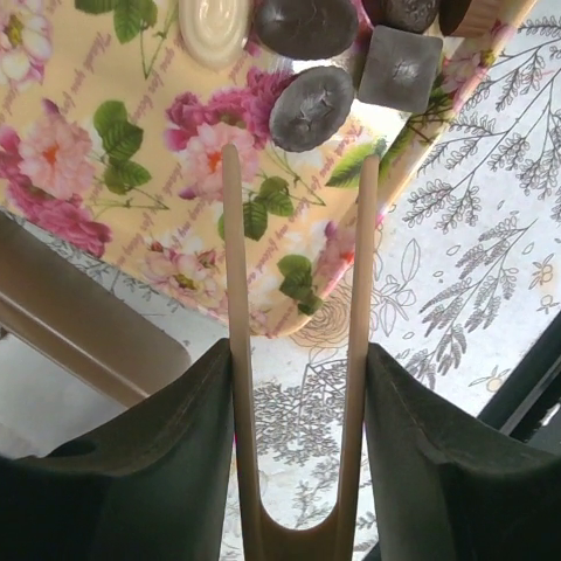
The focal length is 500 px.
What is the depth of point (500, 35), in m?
0.187
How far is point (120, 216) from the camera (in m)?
0.215
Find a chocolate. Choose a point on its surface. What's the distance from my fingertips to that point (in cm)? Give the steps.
Where the fingertips would meet: at (302, 349), depth ≈ 14.9 cm
Chocolate: at (309, 116), depth ≈ 18.8 cm
Forward = object depth - fingertip depth = 18.8 - 14.9 = 3.9 cm
Right of the fingertips ≈ 0.2 cm
Down from the fingertips ≈ -8.2 cm
Straight-line distance = sqrt(forward^2 + right^2 + down^2) = sqrt(3.9^2 + 0.2^2 + (-8.2)^2) = 9.1 cm
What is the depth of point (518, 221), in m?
0.234
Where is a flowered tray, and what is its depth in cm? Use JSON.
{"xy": [47, 98], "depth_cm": 19.4}
